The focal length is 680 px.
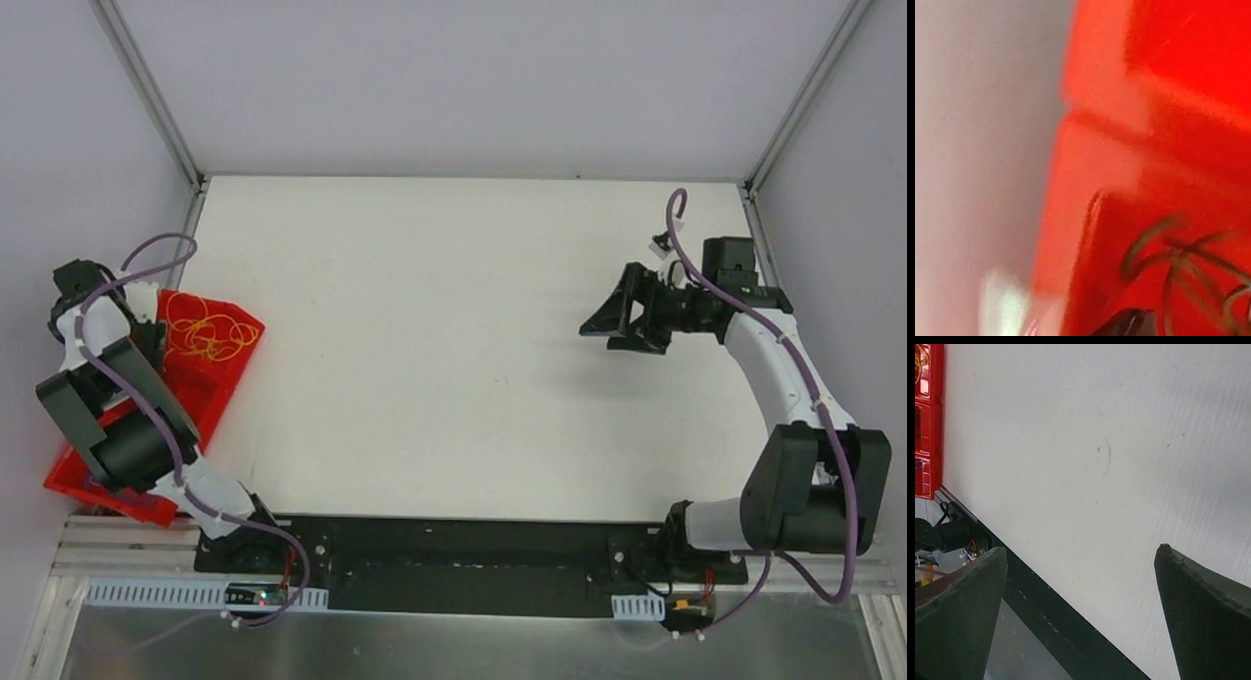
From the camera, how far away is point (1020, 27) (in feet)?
0.660

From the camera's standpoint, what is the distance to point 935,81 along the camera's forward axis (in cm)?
22.3

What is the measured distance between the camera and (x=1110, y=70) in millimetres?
116

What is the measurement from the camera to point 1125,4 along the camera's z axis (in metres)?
0.110

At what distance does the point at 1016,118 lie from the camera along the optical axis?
0.218 metres

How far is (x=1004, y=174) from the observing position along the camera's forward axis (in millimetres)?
232

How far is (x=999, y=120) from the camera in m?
0.221

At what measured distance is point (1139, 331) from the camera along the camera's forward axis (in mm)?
121
